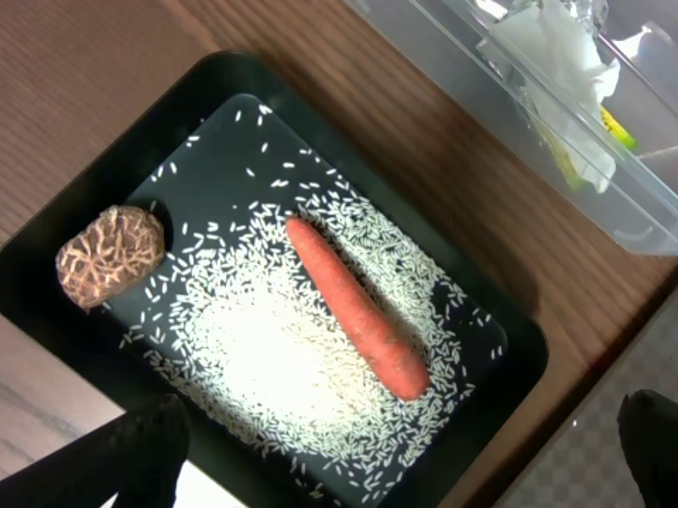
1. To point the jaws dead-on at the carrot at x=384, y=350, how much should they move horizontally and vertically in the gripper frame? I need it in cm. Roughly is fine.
left 1cm, down 10cm
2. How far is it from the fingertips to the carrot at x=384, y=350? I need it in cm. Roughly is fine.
18cm
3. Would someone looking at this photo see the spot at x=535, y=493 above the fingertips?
no
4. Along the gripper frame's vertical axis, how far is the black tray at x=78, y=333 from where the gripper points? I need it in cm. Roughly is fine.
down 9cm
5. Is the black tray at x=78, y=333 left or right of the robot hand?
left
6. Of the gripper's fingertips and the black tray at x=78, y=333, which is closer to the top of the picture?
the black tray at x=78, y=333
